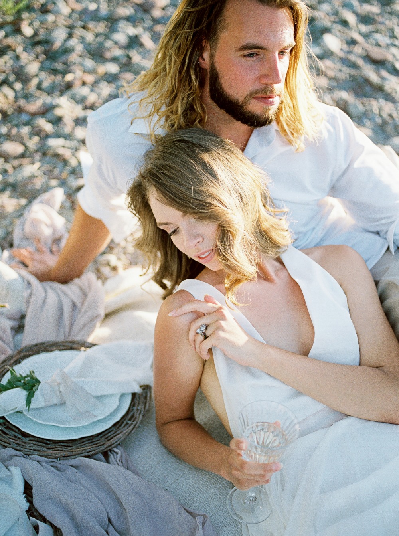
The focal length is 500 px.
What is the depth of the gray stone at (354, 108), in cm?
520.7
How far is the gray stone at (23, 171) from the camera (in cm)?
444.9
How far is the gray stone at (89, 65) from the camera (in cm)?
537.5
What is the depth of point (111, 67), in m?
5.445
